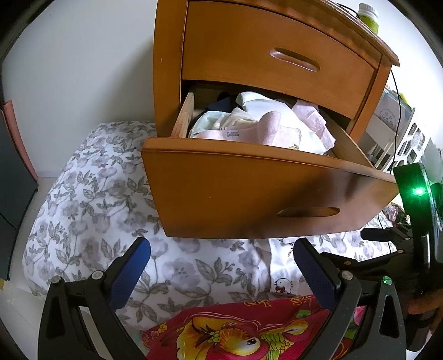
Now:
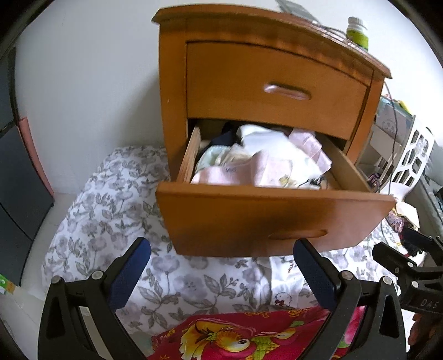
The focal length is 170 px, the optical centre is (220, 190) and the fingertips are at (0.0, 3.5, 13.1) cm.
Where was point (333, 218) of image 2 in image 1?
[343, 195]
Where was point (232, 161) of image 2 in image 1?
[234, 125]
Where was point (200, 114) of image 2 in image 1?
[196, 76]
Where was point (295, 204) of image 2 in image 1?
[308, 173]
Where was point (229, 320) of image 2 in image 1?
[229, 313]
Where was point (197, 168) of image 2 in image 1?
[192, 134]
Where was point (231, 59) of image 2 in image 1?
[236, 21]
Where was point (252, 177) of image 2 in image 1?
[261, 141]
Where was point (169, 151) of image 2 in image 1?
[159, 117]
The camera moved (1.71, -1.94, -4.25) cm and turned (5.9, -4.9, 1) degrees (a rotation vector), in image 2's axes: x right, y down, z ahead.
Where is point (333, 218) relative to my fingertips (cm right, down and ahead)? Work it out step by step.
Match in image 1: (343, 195)
Lens distortion: too large to triangulate
Depth by eye ≈ 19.5 cm
Right of the camera ≈ 15.6 cm
Down from the camera ≈ 3.9 cm
Offset = (right, down, depth) − fingertips = (15.6, 3.9, 19.5) − (0.0, 3.5, 13.1) = (15.6, 0.4, 6.4) cm
Is that point where the fingertips would close? no
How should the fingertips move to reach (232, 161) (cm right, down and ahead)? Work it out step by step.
Match in image 1: (234, 125)
Lens distortion: too large to triangulate
Depth by eye ≈ 26.3 cm
Right of the camera = (x − centre x) × depth / focal length = (232 − 220) × 26.3 / 170 = 1.9 cm
Down from the camera = (y − centre y) × depth / focal length = (161 − 190) × 26.3 / 170 = -4.5 cm
Offset = (right, down, depth) − fingertips = (1.9, -4.5, 26.3) − (0.0, 3.5, 13.1) = (1.9, -8.0, 13.2) cm
Is that point where the fingertips would close? no
